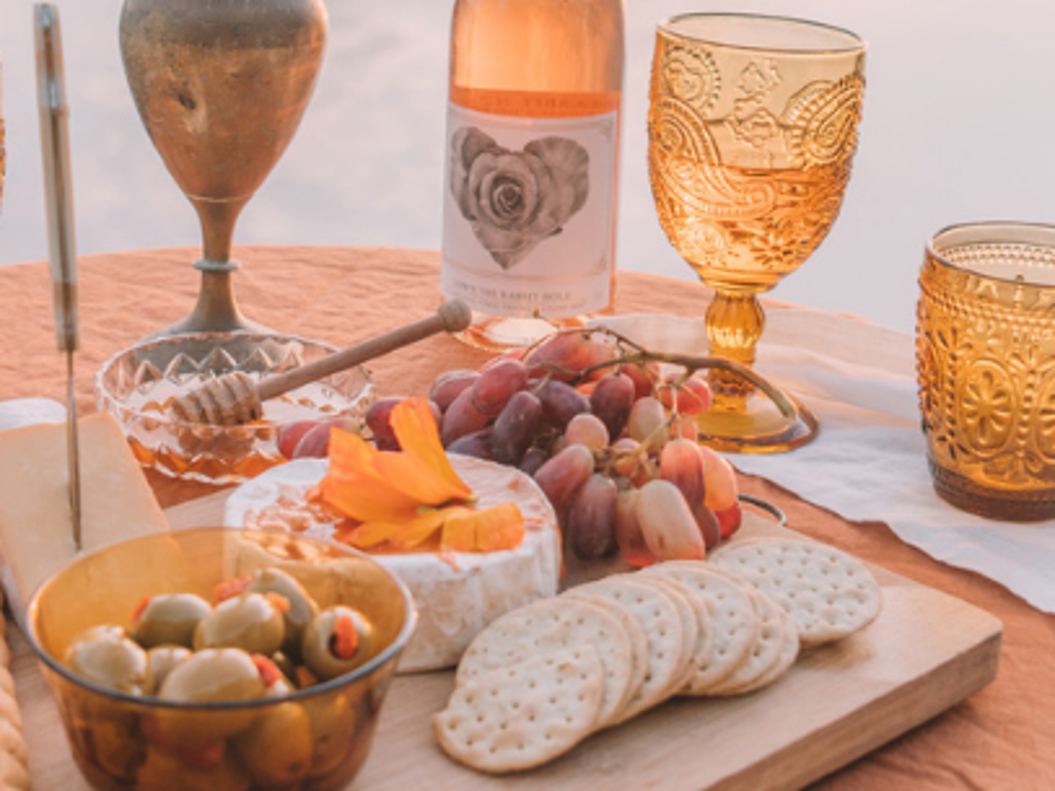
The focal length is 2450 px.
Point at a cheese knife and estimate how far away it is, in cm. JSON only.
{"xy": [63, 239], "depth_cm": 82.1}
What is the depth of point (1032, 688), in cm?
86.7
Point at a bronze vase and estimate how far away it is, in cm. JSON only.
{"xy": [221, 22], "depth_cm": 103.1}
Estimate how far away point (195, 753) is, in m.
0.71
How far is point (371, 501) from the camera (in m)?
0.86
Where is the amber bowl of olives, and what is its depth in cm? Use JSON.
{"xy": [221, 672], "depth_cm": 71.5}
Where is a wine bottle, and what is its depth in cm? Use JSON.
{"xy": [535, 58], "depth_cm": 119.3}
